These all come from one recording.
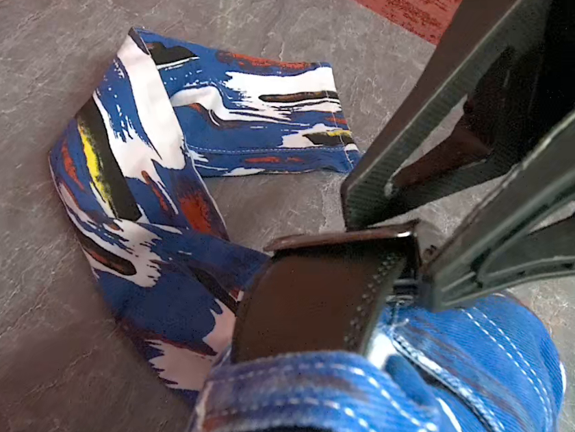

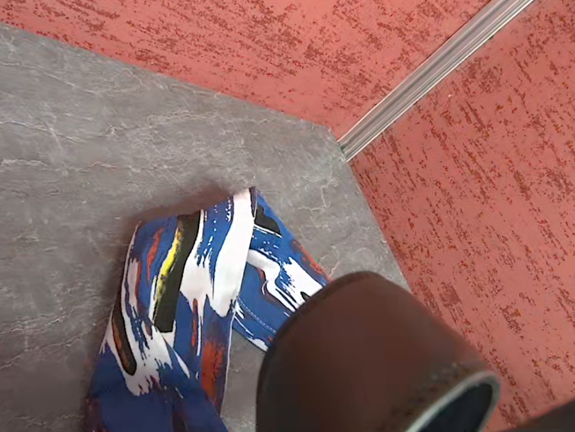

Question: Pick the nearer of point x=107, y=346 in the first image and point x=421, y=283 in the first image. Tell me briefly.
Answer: Point x=421, y=283 in the first image is in front.

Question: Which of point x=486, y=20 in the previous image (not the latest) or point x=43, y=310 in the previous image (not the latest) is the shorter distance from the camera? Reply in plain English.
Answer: Point x=486, y=20 in the previous image (not the latest), by the look of it.

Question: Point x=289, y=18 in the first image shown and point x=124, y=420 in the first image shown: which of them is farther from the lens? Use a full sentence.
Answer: The farther one is point x=289, y=18 in the first image shown.

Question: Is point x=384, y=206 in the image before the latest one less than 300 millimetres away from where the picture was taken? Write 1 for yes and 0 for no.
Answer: 1

